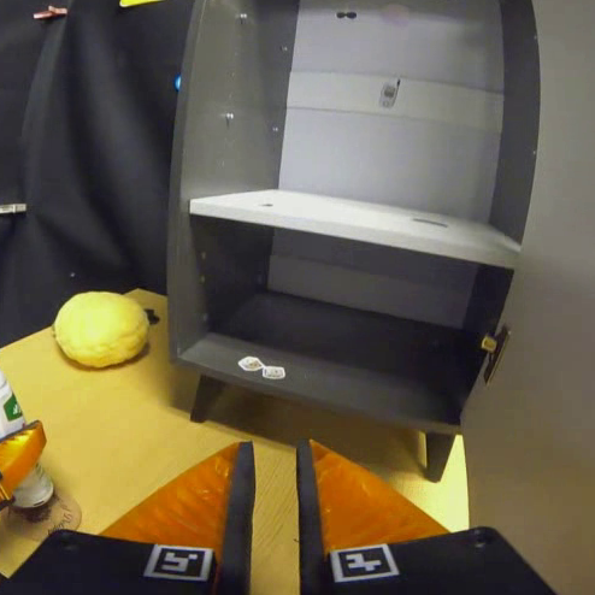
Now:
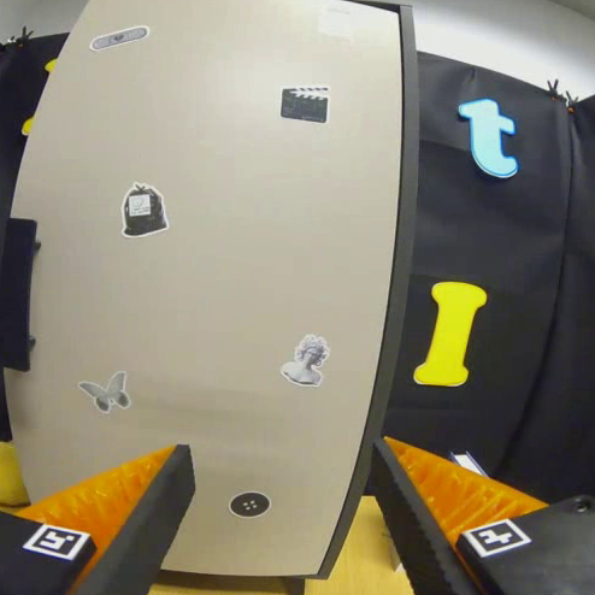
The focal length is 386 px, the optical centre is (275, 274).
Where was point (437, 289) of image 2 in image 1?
hidden
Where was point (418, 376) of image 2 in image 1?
hidden
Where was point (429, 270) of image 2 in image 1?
hidden
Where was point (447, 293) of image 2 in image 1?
hidden
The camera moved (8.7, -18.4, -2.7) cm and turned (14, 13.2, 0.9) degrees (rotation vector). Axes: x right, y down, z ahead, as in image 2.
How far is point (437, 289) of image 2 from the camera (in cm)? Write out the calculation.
In image 1: hidden, so can't triangulate
Depth ~ 82.9 cm
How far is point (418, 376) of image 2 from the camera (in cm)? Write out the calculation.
In image 1: hidden, so can't triangulate
Depth ~ 82.9 cm
